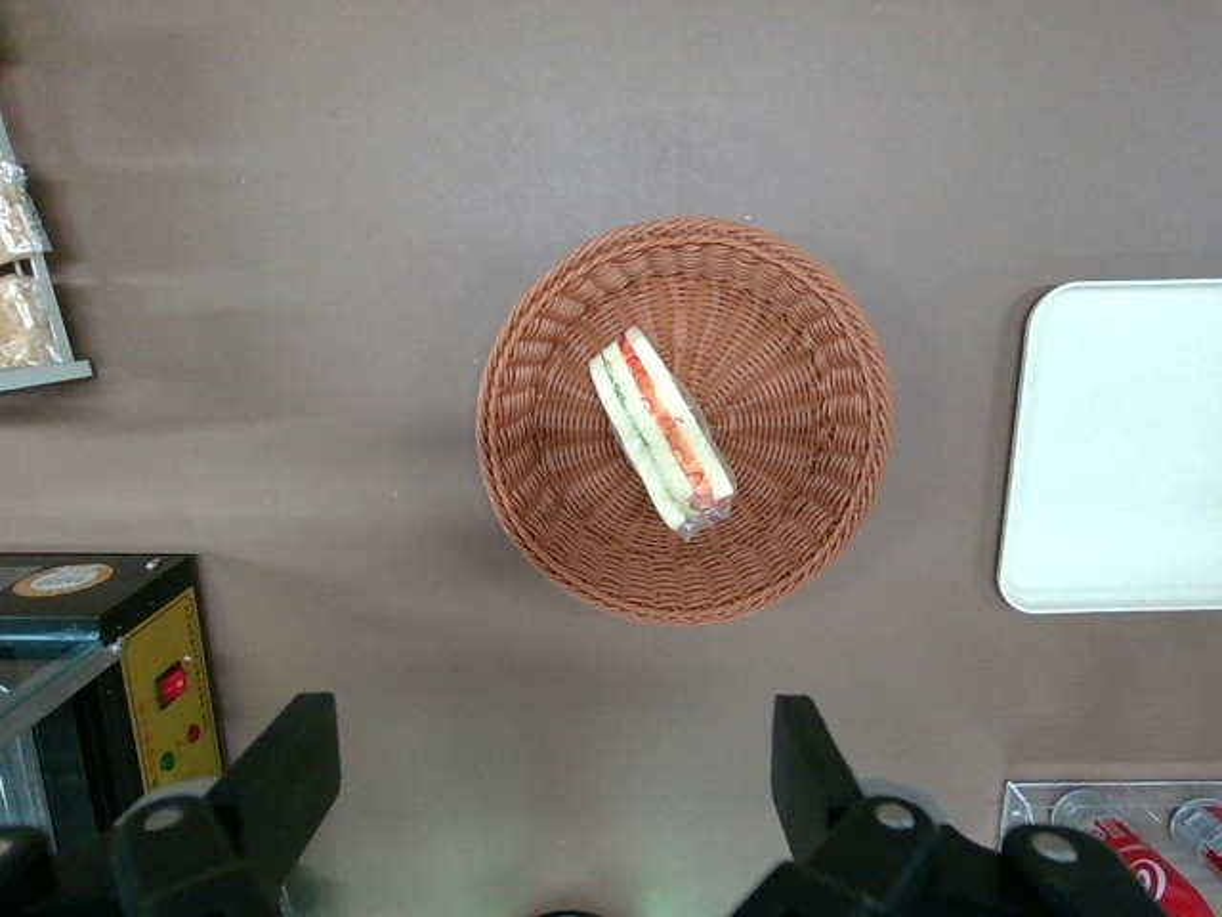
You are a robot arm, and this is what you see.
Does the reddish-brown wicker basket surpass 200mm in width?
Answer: yes
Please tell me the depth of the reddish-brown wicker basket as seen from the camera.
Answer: 540mm
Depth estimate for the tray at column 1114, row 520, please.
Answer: 593mm
